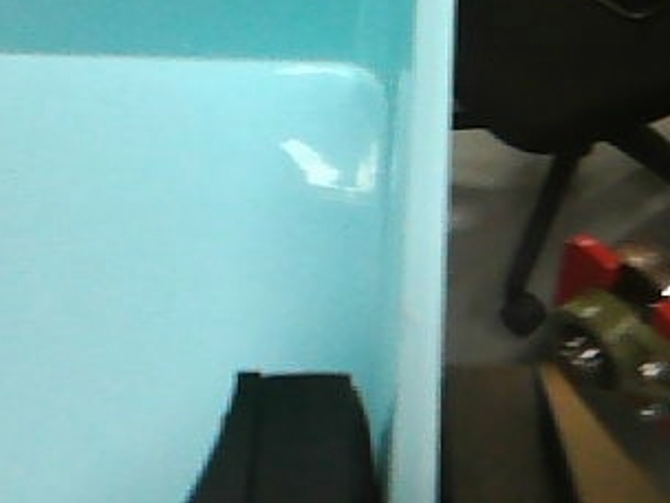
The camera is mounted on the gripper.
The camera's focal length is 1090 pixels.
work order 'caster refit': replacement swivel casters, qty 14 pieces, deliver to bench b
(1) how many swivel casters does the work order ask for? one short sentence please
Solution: the work order asks for 14 swivel casters.
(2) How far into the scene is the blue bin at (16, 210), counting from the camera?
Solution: 9.0 in
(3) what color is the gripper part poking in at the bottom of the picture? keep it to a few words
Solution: it's black
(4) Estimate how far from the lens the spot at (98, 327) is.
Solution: 8.6 in
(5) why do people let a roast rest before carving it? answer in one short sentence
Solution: resting helps the meat hold on to its juices when you cut it.
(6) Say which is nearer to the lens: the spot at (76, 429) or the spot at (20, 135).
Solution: the spot at (76, 429)
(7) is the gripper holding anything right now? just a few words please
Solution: nothing that i can see
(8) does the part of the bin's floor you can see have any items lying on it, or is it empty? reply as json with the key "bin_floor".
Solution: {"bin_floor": "empty"}
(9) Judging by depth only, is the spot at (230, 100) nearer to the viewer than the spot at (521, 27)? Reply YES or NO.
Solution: YES
